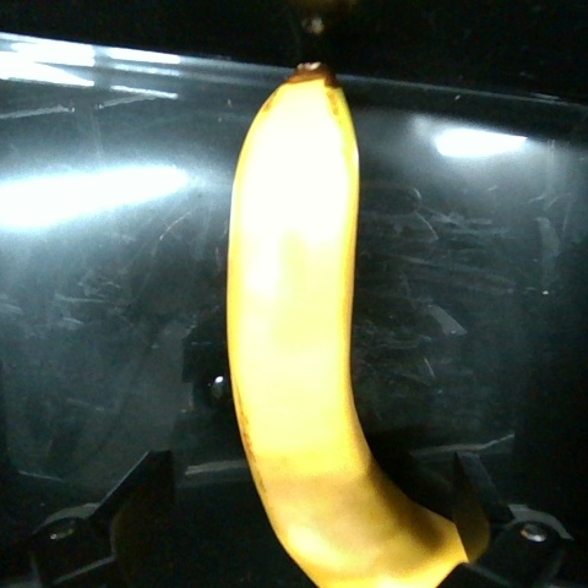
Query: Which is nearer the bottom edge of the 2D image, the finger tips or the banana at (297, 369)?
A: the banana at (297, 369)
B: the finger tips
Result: B
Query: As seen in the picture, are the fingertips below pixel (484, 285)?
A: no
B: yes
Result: B
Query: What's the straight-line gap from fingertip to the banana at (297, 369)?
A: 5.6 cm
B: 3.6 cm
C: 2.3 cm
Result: A
